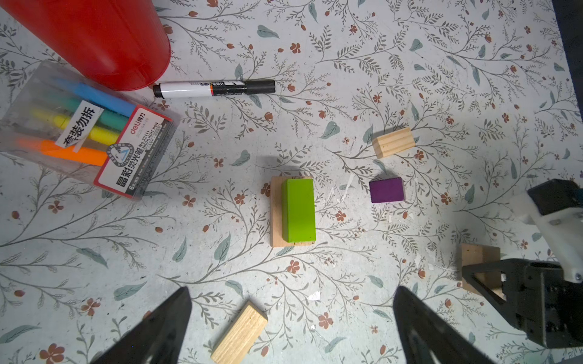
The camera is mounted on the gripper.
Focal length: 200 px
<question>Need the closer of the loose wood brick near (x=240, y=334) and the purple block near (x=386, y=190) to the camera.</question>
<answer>loose wood brick</answer>
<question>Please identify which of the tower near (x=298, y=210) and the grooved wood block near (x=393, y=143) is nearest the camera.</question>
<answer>tower</answer>
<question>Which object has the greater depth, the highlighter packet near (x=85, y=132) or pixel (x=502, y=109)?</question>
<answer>pixel (x=502, y=109)</answer>
